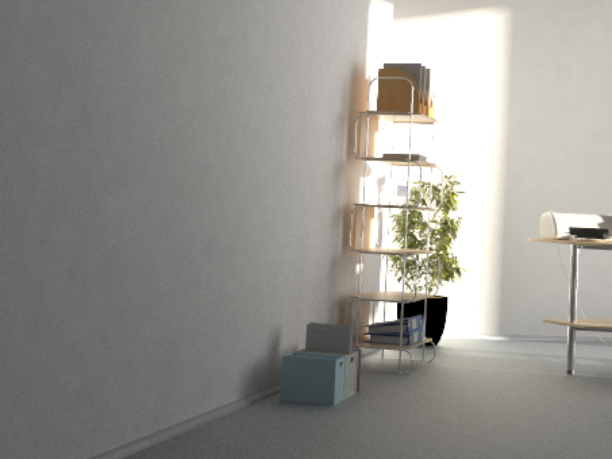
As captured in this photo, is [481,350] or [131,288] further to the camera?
[481,350]

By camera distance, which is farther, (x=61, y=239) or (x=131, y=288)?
(x=131, y=288)

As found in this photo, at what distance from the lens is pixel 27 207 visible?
342 cm

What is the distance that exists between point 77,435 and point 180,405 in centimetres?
79

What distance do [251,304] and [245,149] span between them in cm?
69

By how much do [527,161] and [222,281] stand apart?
4037 mm

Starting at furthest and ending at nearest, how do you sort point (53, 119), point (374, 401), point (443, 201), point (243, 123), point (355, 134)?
point (443, 201), point (355, 134), point (374, 401), point (243, 123), point (53, 119)

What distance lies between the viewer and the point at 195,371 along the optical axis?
4665 millimetres

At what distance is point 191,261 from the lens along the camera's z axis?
456 cm

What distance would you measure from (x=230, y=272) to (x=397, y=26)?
12.2 ft

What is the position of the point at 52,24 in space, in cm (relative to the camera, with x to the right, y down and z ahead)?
(-73, -59, 347)

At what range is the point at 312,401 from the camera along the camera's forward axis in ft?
17.4

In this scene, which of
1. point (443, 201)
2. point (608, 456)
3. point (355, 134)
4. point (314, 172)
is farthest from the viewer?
point (443, 201)

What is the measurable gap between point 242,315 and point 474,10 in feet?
13.0

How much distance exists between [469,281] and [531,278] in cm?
46

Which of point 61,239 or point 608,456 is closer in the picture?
point 61,239

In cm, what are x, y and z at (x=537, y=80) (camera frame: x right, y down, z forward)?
(164, -106, 837)

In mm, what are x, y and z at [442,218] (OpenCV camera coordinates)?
(946, -80, 8282)

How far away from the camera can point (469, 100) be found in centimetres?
830

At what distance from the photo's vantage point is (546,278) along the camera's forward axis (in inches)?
331

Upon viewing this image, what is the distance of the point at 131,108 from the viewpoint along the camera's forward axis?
4.00 m

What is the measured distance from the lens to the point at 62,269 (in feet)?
11.9

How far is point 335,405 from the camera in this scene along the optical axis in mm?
5264
